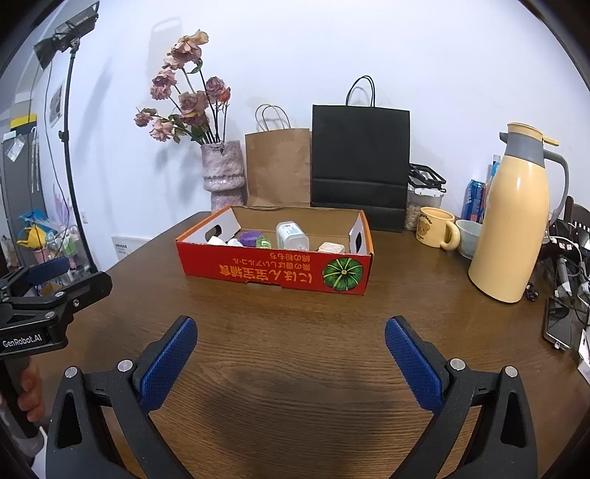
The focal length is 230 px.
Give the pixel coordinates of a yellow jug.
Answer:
(511, 224)

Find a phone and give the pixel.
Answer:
(559,324)

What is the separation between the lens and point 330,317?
11.55 inches

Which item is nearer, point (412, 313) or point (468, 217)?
point (412, 313)

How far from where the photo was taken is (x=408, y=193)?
0.524 metres

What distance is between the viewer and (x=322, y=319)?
28.9 centimetres

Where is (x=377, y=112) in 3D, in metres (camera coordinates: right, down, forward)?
(0.210, -0.336, 0.453)

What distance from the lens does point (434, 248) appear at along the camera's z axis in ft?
1.542

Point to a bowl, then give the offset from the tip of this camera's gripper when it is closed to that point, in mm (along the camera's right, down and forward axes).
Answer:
(470, 237), offset (394, -63, 255)

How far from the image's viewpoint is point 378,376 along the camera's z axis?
20.3 centimetres

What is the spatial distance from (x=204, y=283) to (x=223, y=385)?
0.205 m

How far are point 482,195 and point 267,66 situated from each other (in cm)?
77.3

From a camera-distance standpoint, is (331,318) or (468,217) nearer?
(331,318)

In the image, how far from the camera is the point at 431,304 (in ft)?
0.976

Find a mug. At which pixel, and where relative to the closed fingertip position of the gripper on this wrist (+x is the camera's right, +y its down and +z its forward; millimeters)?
[433,226], offset (332, -91, 325)

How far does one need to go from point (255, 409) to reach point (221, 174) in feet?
1.933

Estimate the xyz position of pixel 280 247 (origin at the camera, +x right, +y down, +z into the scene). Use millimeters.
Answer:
(-21, -5, 417)

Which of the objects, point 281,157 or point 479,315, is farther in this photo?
point 281,157

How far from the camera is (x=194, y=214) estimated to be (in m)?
0.758

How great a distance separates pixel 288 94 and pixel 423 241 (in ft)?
1.843

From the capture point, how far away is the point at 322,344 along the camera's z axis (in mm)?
250
